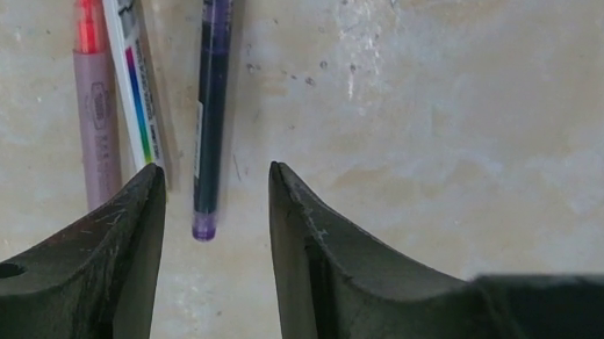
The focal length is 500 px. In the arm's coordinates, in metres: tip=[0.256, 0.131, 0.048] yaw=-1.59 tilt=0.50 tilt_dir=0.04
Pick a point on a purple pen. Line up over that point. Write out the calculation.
Purple pen: pixel (91, 53)
Where the gripper would land: (220, 134)
Error right in the picture ≈ -0.042 m
Error up in the picture ≈ 0.029 m
Picture right, in the arm's axes = (cos(yaw), sin(yaw)) = (cos(-1.59), sin(-1.59)) = (-0.019, -1.000)
Picture up, in the arm's axes = (-sin(yaw), cos(yaw)) = (1.000, -0.019)
Move = error right × picture right + error up × picture up = -0.042 × (-0.019, -1.000) + 0.029 × (1.000, -0.019) = (0.030, 0.041) m
Goal = tip + move = (0.256, 0.131) + (0.030, 0.041) = (0.286, 0.172) m
Distance to move = √(0.030² + 0.041²) = 0.051 m
Lined up before the move (within 0.02 m)? 0.051 ≥ 0.02, so no
